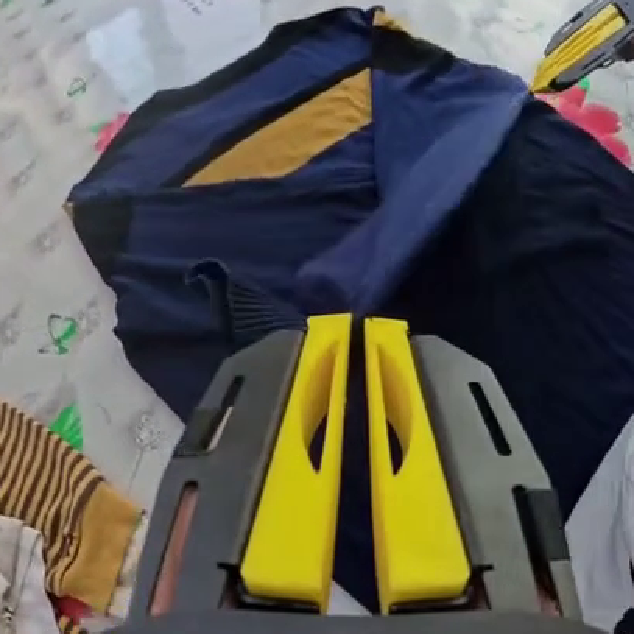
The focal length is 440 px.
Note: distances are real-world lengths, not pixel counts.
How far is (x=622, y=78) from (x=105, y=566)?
0.775 m

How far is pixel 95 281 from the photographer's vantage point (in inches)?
15.87

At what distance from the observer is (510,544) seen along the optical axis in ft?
0.202

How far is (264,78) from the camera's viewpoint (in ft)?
1.551

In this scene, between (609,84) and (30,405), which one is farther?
(609,84)

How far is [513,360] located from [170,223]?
1.098ft

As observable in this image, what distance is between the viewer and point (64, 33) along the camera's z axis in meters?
0.599

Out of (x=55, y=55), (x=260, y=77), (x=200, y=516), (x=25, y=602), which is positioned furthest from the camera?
(x=55, y=55)

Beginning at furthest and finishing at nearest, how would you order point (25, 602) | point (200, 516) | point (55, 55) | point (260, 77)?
point (55, 55) > point (260, 77) > point (25, 602) > point (200, 516)

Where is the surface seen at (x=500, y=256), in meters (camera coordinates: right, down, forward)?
(0.159, -0.054, 0.355)

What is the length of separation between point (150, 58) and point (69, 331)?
1.289 feet

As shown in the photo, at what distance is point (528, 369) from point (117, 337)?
0.348 m

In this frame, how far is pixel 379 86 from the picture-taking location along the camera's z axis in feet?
1.438

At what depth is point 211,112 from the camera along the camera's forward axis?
18.16 inches

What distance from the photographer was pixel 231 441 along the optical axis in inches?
3.29

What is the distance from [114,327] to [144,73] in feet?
1.206

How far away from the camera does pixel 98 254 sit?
40.9 cm

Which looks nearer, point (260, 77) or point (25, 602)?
point (25, 602)

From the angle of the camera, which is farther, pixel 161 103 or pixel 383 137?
pixel 161 103

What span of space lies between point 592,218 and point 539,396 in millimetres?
186

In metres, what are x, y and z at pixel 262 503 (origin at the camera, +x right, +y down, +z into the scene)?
(-0.010, 0.032, 0.072)

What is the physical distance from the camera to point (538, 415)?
1.012ft

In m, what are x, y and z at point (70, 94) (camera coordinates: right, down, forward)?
(-0.355, -0.310, 0.523)
